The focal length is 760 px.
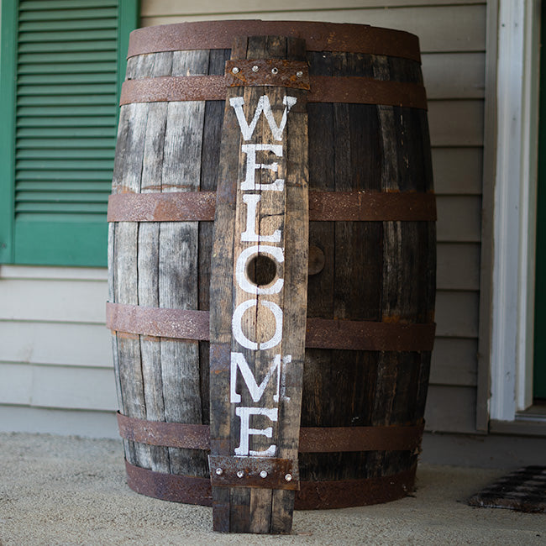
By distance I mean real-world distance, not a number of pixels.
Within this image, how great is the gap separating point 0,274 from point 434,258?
206 centimetres

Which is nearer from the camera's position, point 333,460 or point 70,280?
point 333,460

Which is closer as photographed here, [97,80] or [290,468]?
[290,468]

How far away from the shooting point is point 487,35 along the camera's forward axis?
3010mm

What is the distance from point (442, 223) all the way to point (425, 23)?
82 centimetres

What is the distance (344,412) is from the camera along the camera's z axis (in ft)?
7.44

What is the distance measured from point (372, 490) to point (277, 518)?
42 cm

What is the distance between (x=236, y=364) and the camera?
6.91 ft

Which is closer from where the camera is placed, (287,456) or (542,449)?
(287,456)

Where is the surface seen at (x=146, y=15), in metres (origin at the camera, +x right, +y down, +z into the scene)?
(-0.56, -1.14, 3.35)

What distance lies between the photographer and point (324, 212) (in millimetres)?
2219

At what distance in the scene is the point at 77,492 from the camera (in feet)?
8.21

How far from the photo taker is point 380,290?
7.49 ft

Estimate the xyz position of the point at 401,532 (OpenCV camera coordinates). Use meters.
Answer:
(0.36, 0.73, 2.12)

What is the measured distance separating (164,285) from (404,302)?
0.74 metres

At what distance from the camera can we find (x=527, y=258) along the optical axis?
10.2 feet

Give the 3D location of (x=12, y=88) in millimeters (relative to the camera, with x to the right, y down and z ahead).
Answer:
(-1190, -841, 3449)

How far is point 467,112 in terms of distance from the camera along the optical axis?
3.06 m

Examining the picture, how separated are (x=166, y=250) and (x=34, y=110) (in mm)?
1538

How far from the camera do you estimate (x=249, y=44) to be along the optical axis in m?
2.25

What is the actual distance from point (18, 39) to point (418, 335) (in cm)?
230
